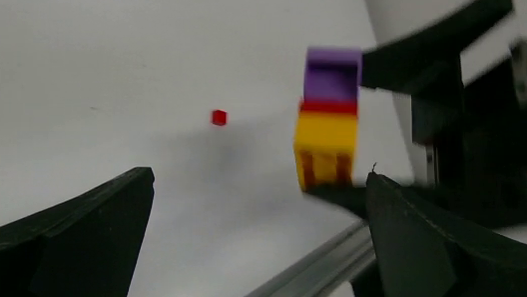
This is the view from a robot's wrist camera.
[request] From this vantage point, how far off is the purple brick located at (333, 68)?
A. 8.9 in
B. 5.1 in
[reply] A
